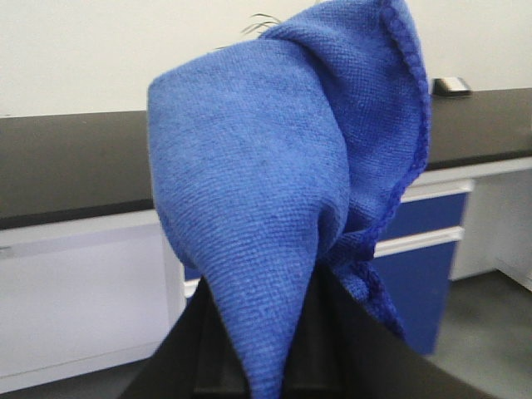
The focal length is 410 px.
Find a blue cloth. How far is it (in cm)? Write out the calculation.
Pixel: (288, 135)
Edge pixels: (177, 254), (427, 143)
Apparent size = sqrt((427 - 177)^2 + (254 - 143)^2) = 274 px
Physical size: about 7.9 cm
Depth = focal length * physical size / apparent size = 410 * 7.9 / 274 = 11.8 cm
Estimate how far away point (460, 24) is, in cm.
170.2
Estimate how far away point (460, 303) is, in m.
1.73
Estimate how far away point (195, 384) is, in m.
0.07
